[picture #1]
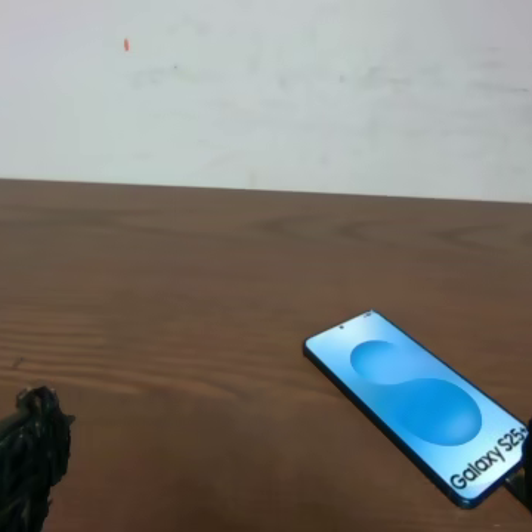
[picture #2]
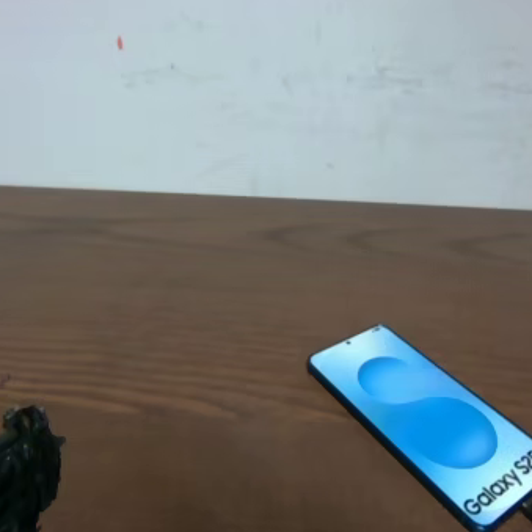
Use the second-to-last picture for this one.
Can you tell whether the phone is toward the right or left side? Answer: Right.
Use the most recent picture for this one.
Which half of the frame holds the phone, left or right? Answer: Right.
